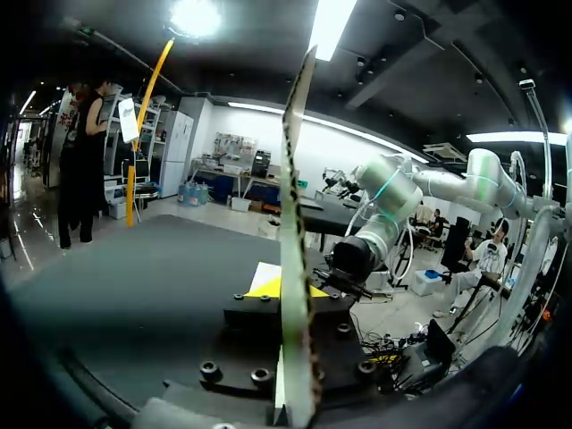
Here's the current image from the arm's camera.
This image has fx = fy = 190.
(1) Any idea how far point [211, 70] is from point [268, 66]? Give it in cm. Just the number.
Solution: 149.4
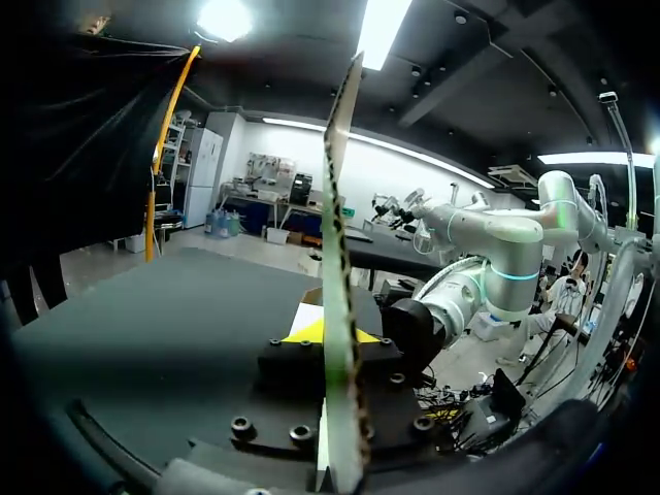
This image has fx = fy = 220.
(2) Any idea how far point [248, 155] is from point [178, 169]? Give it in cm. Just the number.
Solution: 178.2
